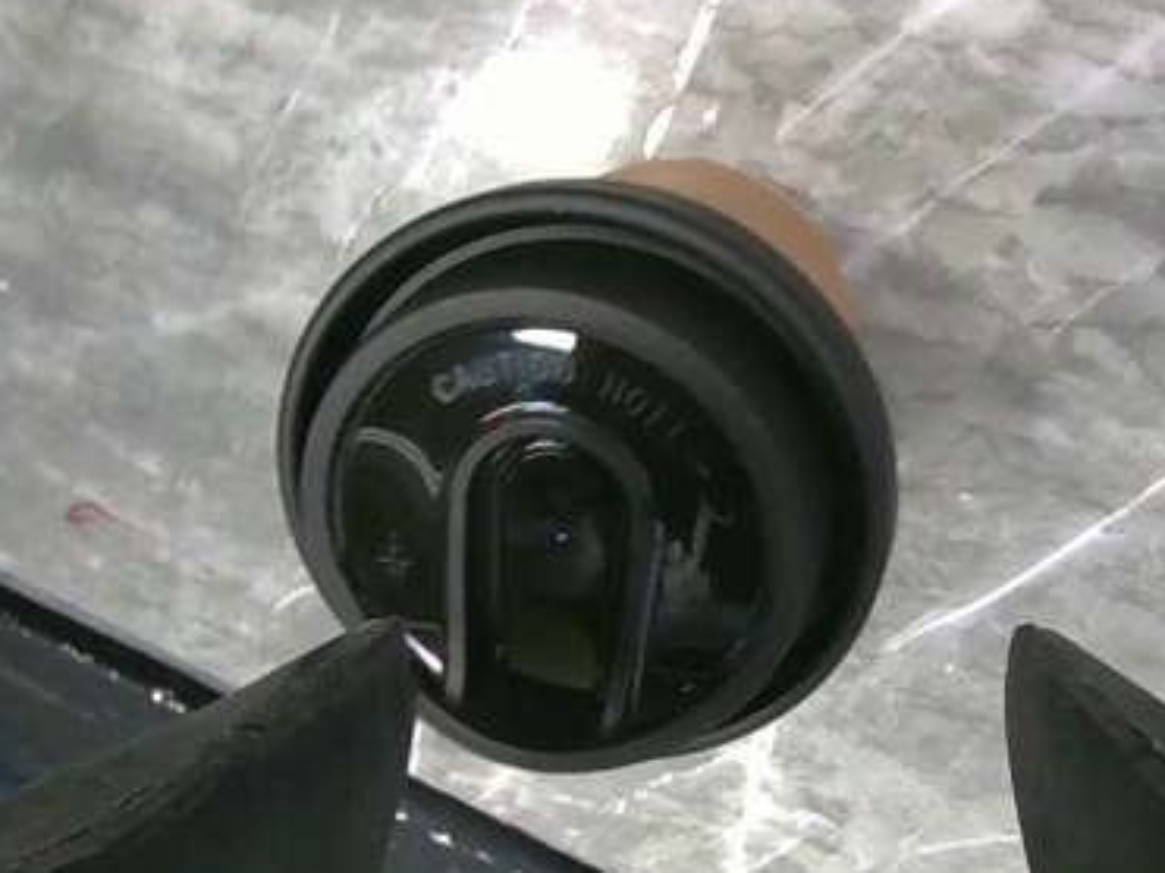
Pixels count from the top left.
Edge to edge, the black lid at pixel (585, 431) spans 3.3 in.
